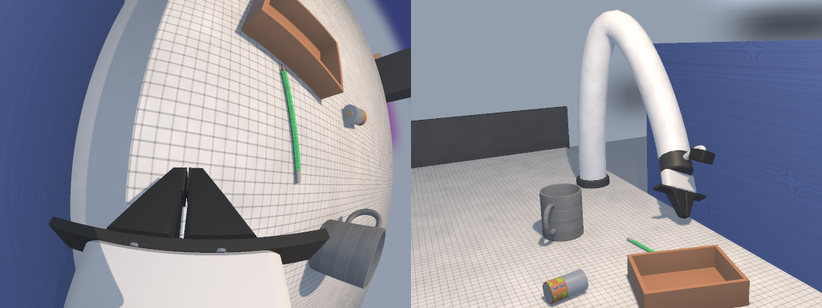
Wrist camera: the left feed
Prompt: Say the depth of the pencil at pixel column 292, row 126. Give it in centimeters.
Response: 18.0 cm

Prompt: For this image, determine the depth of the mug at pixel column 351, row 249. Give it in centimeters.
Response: 14.2 cm

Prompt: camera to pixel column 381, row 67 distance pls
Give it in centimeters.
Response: 78.9 cm

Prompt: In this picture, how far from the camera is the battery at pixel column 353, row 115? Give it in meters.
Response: 0.227 m

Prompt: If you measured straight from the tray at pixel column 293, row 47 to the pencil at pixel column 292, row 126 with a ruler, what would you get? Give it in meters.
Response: 0.092 m

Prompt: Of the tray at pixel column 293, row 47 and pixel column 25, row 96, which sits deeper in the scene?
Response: pixel column 25, row 96

